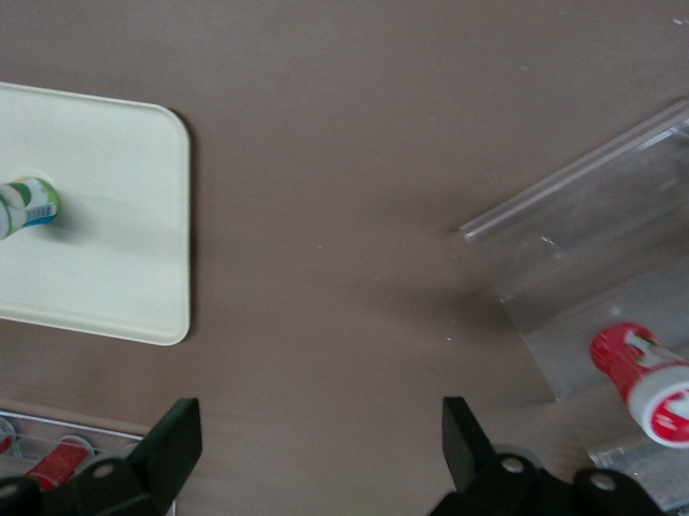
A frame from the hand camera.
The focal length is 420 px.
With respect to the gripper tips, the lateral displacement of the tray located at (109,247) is 10.1 in left.
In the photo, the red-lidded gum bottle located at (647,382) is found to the right of the gripper.
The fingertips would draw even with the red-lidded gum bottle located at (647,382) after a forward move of 4.6 in.
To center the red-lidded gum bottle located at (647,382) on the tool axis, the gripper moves 8.2 in right and 1.8 in down.
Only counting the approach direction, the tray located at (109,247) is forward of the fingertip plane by 12.0 in.
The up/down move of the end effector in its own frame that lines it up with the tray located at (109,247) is 1.0 in up.
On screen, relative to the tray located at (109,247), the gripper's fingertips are lower.
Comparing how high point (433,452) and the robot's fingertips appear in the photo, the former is lower.
